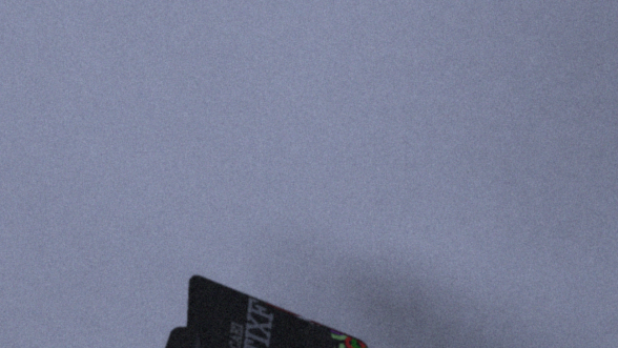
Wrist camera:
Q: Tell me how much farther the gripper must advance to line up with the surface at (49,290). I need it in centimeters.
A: roughly 6.2 centimeters
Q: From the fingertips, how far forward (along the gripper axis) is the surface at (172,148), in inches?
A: roughly 2.0 inches
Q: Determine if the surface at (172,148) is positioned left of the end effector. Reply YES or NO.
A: YES
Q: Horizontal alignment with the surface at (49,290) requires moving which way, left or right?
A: left
